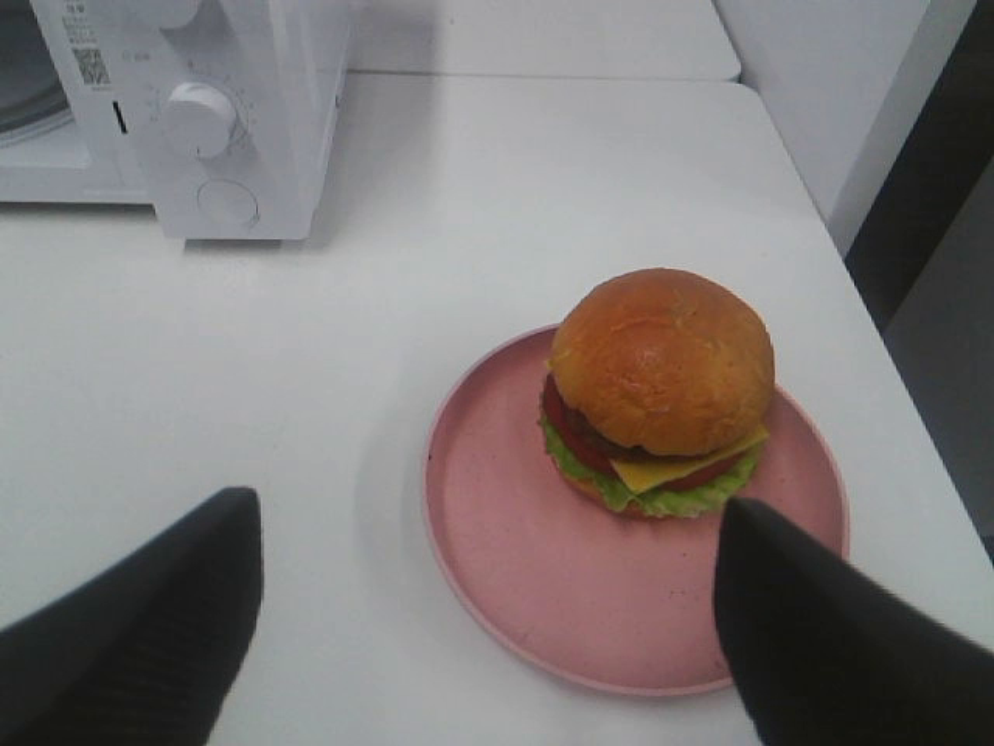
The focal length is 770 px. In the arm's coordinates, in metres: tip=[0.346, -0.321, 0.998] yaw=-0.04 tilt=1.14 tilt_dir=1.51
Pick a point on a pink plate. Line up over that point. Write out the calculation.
Pink plate: at (513, 546)
Where the gripper would land: below the picture
Gap right in the picture ≈ 0.023 m
Gap up in the picture ≈ 0.127 m
Picture right, in the arm's axes = (cos(yaw), sin(yaw)) = (cos(-0.04), sin(-0.04)) = (0.999, -0.040)
Picture up, in the arm's axes = (-sin(yaw), cos(yaw)) = (0.040, 0.999)
Move = gap right × picture right + gap up × picture up = 0.023 × (0.999, -0.040) + 0.127 × (0.040, 0.999) = (0.028, 0.126) m
Target = tip + move = (0.346, -0.321) + (0.028, 0.126) = (0.374, -0.195) m
Length of the move = √(0.028² + 0.126²) = 0.129 m
Lined up already (within 0.02 m)? 0.129 ≥ 0.02, so no
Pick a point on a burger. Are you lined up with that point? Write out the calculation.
Burger: at (659, 383)
Where the gripper would land: below the picture
Gap right in the picture ≈ 0.081 m
Gap up in the picture ≈ 0.159 m
Picture right, in the arm's axes = (cos(yaw), sin(yaw)) = (cos(-0.04), sin(-0.04)) = (0.999, -0.040)
Picture up, in the arm's axes = (-sin(yaw), cos(yaw)) = (0.040, 0.999)
Move = gap right × picture right + gap up × picture up = 0.081 × (0.999, -0.040) + 0.159 × (0.040, 0.999) = (0.087, 0.156) m
Target = tip + move = (0.346, -0.321) + (0.087, 0.156) = (0.433, -0.165) m
Length of the move = √(0.087² + 0.156²) = 0.179 m
Lined up (within 0.02 m)? 0.179 ≥ 0.02, so no
